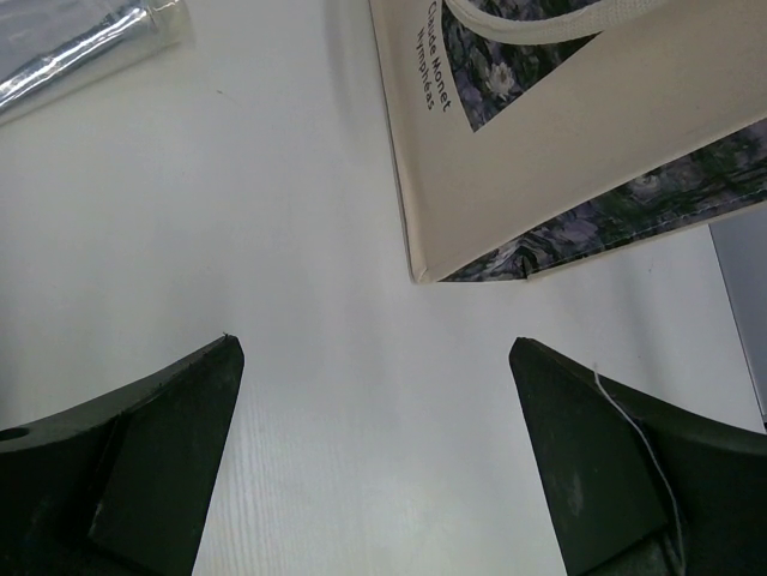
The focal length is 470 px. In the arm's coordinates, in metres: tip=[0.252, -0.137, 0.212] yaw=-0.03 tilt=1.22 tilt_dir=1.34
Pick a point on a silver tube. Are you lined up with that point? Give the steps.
Silver tube: at (60, 45)
Where the gripper would land if lowered vertically: (242, 398)
Gap right in the picture ≈ -0.140 m
Gap up in the picture ≈ 0.208 m
Picture right, in the arm's axes = (cos(yaw), sin(yaw)) = (cos(-0.03), sin(-0.03)) = (1.000, -0.030)
Picture up, in the arm's axes = (-sin(yaw), cos(yaw)) = (0.030, 1.000)
Move = gap right * picture right + gap up * picture up = -0.140 * (1.000, -0.030) + 0.208 * (0.030, 1.000) = (-0.134, 0.212) m
New position = tip + move = (0.252, -0.137) + (-0.134, 0.212) = (0.118, 0.075) m
Distance to move = sqrt((-0.134)^2 + 0.212^2) = 0.251 m
Lined up (within 0.02 m)? 0.251 >= 0.02, so no
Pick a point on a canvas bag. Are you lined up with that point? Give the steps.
Canvas bag: at (669, 81)
Where the gripper would land if lowered vertically: (242, 398)
Gap right in the picture ≈ 0.152 m
Gap up in the picture ≈ 0.150 m
Picture right, in the arm's axes = (cos(yaw), sin(yaw)) = (cos(-0.03), sin(-0.03)) = (1.000, -0.030)
Picture up, in the arm's axes = (-sin(yaw), cos(yaw)) = (0.030, 1.000)
Move = gap right * picture right + gap up * picture up = 0.152 * (1.000, -0.030) + 0.150 * (0.030, 1.000) = (0.157, 0.145) m
New position = tip + move = (0.252, -0.137) + (0.157, 0.145) = (0.409, 0.008) m
Distance to move = sqrt(0.157^2 + 0.145^2) = 0.214 m
Lined up (within 0.02 m)? 0.214 >= 0.02, so no
